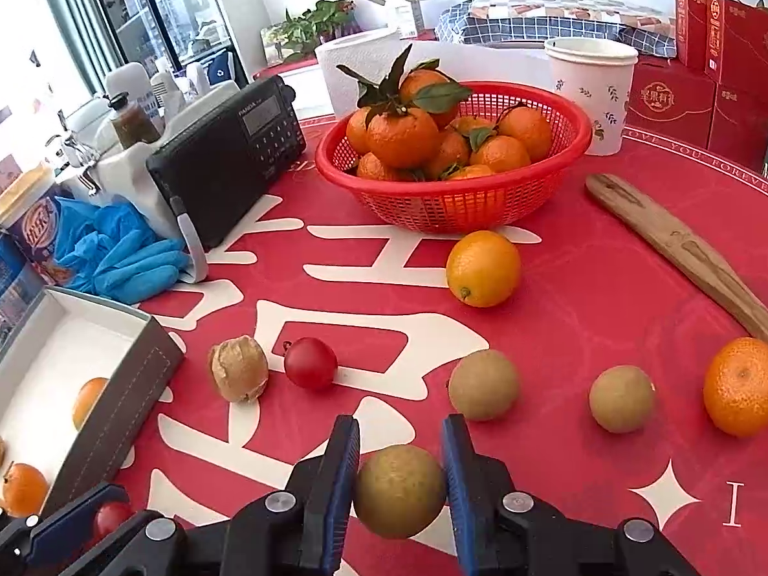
### To land on the red fruit located at [311, 364], should the long wooden stick located at [685, 250] move up or down on screen?
down

### Is the red fruit located at [311, 364] slimmer than 1 centimeter? Answer yes or no.
no

### is the long wooden stick located at [685, 250] left or right of the red fruit located at [311, 364] in this picture?
right

